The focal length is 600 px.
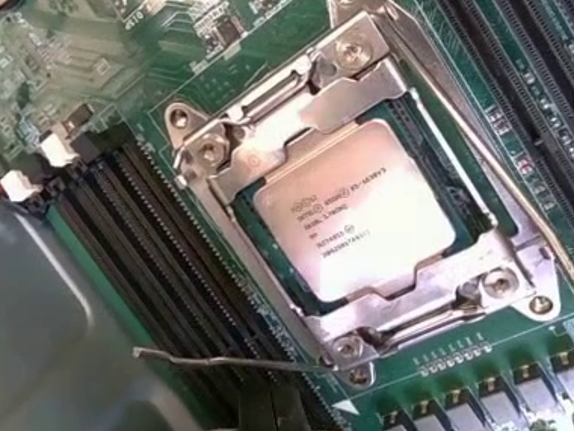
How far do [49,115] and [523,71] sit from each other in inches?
5.28

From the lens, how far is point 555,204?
0.502 ft

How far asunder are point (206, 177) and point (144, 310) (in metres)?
0.053

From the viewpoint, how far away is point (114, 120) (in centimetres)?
17.6

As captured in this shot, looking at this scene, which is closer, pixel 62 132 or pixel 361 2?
pixel 361 2

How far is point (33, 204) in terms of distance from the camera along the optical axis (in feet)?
0.579

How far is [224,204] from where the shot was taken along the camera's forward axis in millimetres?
170

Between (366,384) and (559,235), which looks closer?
(559,235)

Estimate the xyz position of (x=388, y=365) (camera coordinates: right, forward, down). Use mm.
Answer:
(31, 183, 45)

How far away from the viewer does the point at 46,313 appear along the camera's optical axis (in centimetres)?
17.9

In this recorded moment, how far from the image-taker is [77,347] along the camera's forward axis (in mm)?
184

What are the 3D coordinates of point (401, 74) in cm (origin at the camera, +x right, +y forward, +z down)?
(2.7, 14.6, -3.3)

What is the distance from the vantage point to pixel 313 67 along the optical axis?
0.152 meters

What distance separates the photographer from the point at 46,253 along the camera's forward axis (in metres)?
0.191

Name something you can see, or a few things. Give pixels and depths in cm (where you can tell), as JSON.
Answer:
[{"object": "thin grey wire-like lever", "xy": [224, 360]}, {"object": "socket", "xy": [375, 224], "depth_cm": 16.0}]

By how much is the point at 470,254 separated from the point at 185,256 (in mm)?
84

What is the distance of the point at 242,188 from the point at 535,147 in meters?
0.073

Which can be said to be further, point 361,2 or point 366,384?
point 366,384
